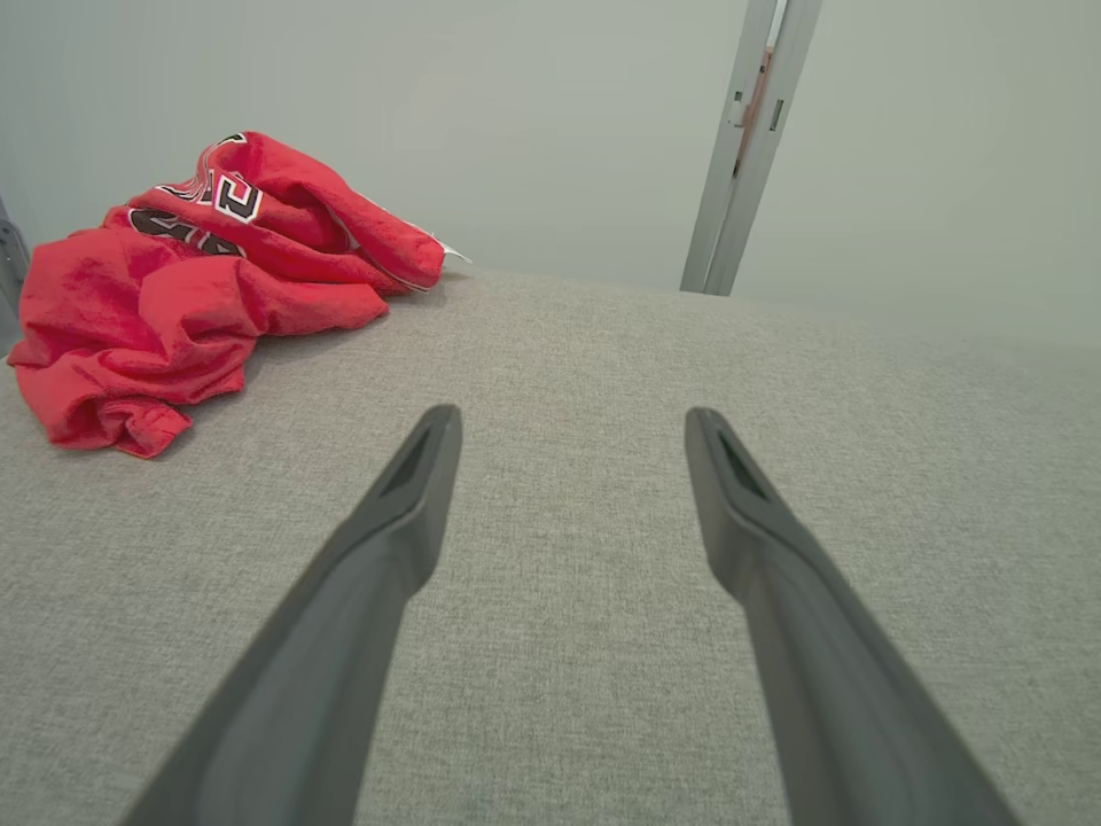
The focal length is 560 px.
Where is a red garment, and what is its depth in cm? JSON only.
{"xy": [156, 313], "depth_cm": 25.5}
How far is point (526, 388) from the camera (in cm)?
31.8
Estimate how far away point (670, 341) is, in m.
0.386
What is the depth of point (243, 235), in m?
0.307
